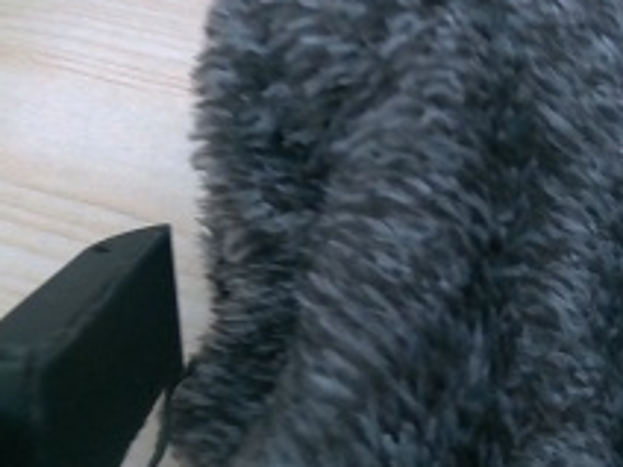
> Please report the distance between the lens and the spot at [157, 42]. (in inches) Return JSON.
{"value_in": 5.9}
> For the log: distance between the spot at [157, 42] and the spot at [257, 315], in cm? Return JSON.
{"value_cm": 8.1}
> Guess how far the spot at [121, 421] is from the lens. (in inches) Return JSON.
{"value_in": 3.1}
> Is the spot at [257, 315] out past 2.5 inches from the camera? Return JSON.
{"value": true}
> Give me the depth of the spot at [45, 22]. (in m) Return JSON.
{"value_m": 0.155}
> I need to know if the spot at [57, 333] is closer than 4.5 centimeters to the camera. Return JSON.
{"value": false}
